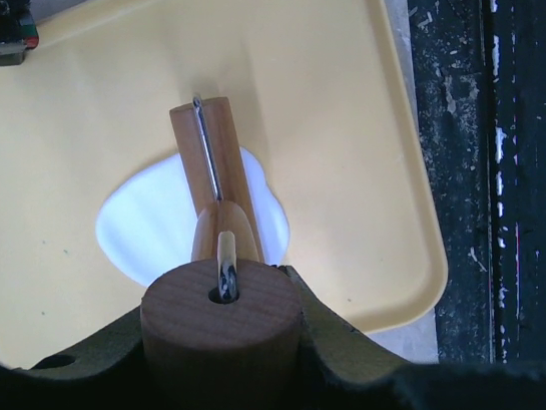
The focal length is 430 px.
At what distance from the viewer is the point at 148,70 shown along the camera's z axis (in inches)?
8.96

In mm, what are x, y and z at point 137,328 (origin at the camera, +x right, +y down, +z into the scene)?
(-29, 27, 93)

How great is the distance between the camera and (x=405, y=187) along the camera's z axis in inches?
9.56

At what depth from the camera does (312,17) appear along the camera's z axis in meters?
0.22

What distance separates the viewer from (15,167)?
0.25 meters

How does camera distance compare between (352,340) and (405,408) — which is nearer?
(405,408)

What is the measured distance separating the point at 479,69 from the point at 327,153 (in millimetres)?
94

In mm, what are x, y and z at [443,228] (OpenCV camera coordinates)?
(105, 14, 267)

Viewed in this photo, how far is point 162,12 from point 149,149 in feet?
0.24

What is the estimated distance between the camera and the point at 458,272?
0.28m

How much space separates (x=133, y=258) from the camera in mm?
256

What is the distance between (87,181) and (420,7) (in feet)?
0.68

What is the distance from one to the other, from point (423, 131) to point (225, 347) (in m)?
0.21

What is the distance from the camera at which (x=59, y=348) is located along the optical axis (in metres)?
0.29

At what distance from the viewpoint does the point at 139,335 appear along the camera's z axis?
0.09 meters

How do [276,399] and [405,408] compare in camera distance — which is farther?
[276,399]

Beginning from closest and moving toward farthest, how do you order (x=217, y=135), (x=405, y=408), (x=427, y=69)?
(x=405, y=408), (x=217, y=135), (x=427, y=69)

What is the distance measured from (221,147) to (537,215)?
17.7 cm

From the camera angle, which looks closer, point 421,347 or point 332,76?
point 332,76

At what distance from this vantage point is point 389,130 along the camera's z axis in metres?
0.23

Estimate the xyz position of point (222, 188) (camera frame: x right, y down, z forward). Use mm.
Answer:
(-24, -8, 206)

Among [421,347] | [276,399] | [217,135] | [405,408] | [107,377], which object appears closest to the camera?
[405,408]

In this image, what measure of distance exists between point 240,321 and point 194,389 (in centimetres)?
1.6
